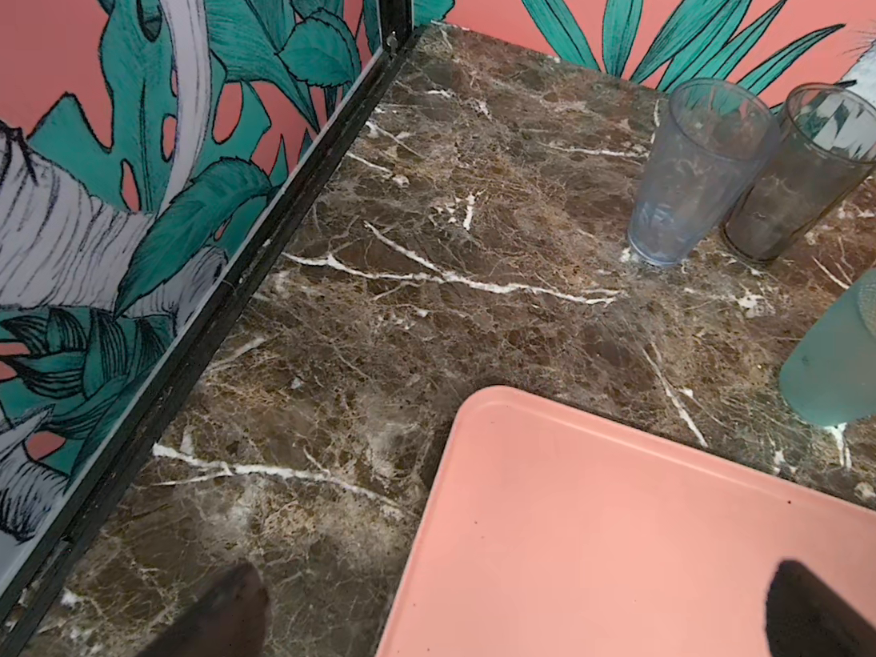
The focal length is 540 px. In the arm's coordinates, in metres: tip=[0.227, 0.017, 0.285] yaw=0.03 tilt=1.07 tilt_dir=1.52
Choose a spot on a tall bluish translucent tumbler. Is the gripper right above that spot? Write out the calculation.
Tall bluish translucent tumbler: at (684, 207)
Going straight down, the gripper lands at: (439, 656)
Offset right in the picture ≈ 0.170 m
Offset up in the picture ≈ 0.273 m
Picture right, in the arm's axes = (cos(yaw), sin(yaw)) = (cos(0.03), sin(0.03)) = (1.000, 0.030)
Picture up, in the arm's axes = (-sin(yaw), cos(yaw)) = (-0.030, 1.000)
Move = offset right × picture right + offset up × picture up = 0.170 × (1.000, 0.030) + 0.273 × (-0.030, 1.000) = (0.162, 0.278) m
Target = tip + move = (0.227, 0.017) + (0.162, 0.278) = (0.389, 0.295) m
Distance to move = √(0.162² + 0.278²) = 0.322 m
Lined up (within 0.02 m)? 0.322 ≥ 0.02, so no
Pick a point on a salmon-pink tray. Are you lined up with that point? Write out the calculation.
Salmon-pink tray: at (572, 650)
Going straight down, the gripper lands at: (439, 656)
Offset right in the picture ≈ 0.080 m
Offset up in the picture ≈ 0.002 m
Picture right, in the arm's axes = (cos(yaw), sin(yaw)) = (cos(0.03), sin(0.03)) = (1.000, 0.030)
Picture up, in the arm's axes = (-sin(yaw), cos(yaw)) = (-0.030, 1.000)
Move = offset right × picture right + offset up × picture up = 0.080 × (1.000, 0.030) + 0.002 × (-0.030, 1.000) = (0.080, 0.004) m
Target = tip + move = (0.227, 0.017) + (0.080, 0.004) = (0.307, 0.021) m
Distance to move = √(0.080² + 0.004²) = 0.080 m
Lined up (within 0.02 m)? 0.080 ≥ 0.02, so no
